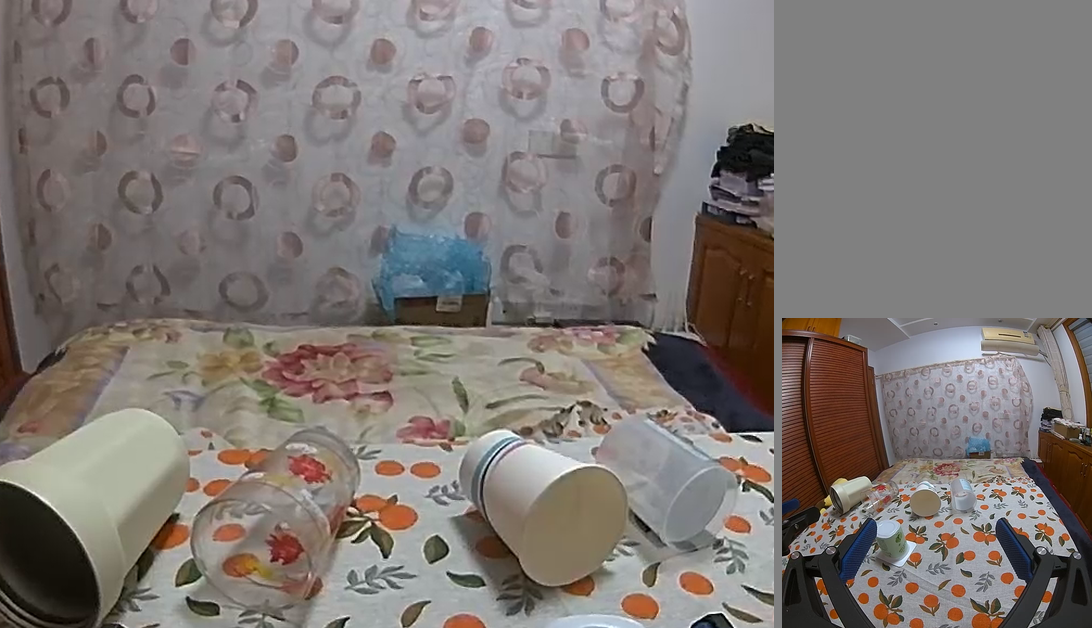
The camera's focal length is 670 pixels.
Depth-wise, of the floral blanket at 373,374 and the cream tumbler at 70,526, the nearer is the cream tumbler.
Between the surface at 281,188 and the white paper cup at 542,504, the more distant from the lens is the surface at 281,188.
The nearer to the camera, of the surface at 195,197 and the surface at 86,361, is the surface at 86,361.
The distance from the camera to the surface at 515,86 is 2.14 metres.
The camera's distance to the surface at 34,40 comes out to 1.94 metres.
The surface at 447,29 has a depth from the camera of 2.09 metres.
